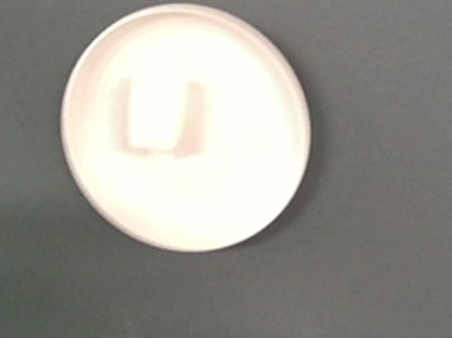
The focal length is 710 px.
[request] Set the gripper width for the plate @ 246,192: how wide is it? Measure in centimetres. No need to be exact.
[reply] Close to 20cm.
[request] Give the depth of the plate @ 246,192 relative to the camera. Measure in centimetres. No need to be exact.
[reply] The camera is 57cm from the plate @ 246,192.
[request] What's the length of the vector from the plate @ 246,192 to the bun @ 156,114? Measure in centimetres. No need to be exact.
[reply] Looks like 10cm.
[request] Need depth of the bun @ 156,114 from the camera. Measure in centimetres. No need to be exact.
[reply] Roughly 53cm from the viewpoint.
